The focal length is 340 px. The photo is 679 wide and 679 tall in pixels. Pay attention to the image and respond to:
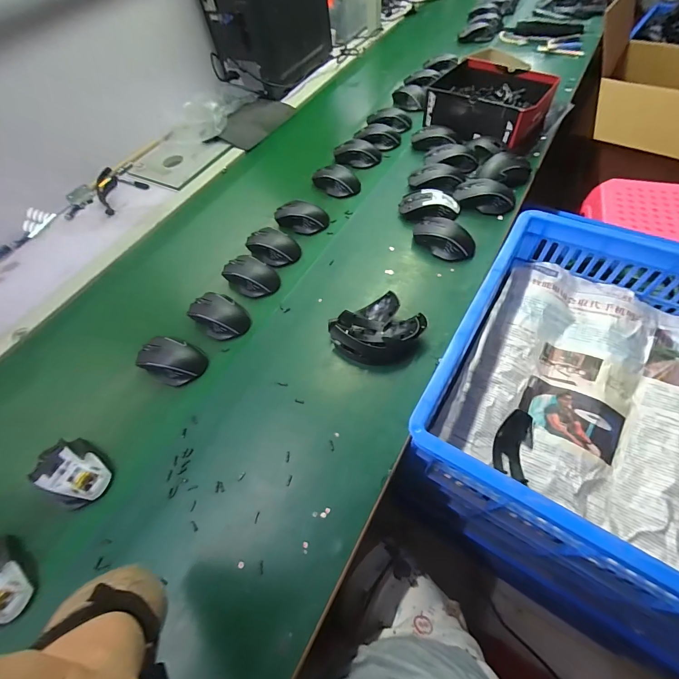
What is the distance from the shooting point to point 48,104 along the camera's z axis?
82.9 cm

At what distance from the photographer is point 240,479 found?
1.469 ft

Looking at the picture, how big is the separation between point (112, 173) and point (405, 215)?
2.447 feet

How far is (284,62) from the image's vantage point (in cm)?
97.0

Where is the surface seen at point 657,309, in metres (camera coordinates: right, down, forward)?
(0.538, -0.051, 0.567)

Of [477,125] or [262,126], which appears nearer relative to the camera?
[477,125]

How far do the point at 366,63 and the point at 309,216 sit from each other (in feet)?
2.687

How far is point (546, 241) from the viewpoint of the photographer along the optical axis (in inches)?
23.45

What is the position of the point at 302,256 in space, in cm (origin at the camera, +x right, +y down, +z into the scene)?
(-7.2, -16.4, 66.6)

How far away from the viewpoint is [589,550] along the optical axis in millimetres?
393

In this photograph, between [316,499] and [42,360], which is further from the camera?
[42,360]

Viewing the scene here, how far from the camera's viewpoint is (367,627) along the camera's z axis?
49.0cm

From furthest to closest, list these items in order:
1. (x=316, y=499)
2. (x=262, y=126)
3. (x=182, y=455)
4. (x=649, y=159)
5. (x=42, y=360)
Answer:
(x=649, y=159) → (x=262, y=126) → (x=42, y=360) → (x=182, y=455) → (x=316, y=499)

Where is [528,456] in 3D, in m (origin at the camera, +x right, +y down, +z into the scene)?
(0.282, 0.174, 0.500)

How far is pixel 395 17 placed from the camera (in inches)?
50.67

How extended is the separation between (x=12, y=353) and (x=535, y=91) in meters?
1.253

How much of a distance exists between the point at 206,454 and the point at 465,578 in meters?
0.766

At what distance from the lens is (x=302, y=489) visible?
43.7 cm

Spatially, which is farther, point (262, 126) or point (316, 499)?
point (262, 126)

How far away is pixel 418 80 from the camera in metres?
0.946

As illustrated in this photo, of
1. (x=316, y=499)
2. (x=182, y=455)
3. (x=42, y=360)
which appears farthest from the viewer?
(x=42, y=360)

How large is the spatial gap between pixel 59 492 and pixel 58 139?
878mm

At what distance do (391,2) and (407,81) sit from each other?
0.700 metres
